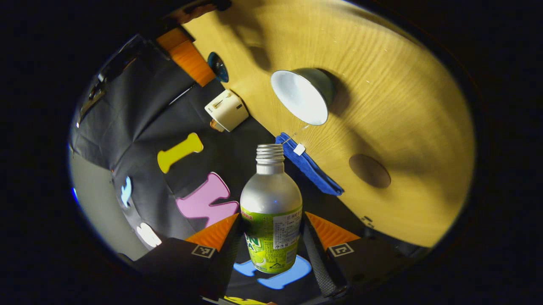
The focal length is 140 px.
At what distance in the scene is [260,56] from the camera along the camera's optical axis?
164 mm

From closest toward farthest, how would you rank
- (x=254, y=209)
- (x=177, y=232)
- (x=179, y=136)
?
1. (x=254, y=209)
2. (x=177, y=232)
3. (x=179, y=136)

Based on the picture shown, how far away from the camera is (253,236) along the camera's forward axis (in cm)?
10.0

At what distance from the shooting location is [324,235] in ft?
0.269

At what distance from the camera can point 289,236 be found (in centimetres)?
9.9

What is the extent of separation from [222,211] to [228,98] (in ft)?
1.492

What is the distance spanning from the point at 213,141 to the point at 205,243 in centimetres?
50.6

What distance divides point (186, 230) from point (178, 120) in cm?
57.2

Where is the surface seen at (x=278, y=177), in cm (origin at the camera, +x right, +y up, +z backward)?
(0.7, -2.1, -11.0)

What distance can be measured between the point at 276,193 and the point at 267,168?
2.4 cm

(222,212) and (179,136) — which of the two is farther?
(179,136)

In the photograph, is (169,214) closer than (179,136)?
Yes

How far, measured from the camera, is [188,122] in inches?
22.49

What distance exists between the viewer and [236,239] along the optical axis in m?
0.094

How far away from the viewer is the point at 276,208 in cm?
9.6

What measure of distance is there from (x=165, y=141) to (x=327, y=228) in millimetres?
753

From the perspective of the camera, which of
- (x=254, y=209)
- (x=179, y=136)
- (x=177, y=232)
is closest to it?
(x=254, y=209)

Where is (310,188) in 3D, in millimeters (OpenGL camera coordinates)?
(135, -128, -432)

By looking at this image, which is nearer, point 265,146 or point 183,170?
point 265,146

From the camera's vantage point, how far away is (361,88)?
0.302ft

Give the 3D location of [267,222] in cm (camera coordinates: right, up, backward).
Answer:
(-0.3, -6.0, -9.5)

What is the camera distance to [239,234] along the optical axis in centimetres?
10.7

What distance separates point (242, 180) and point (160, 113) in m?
0.564
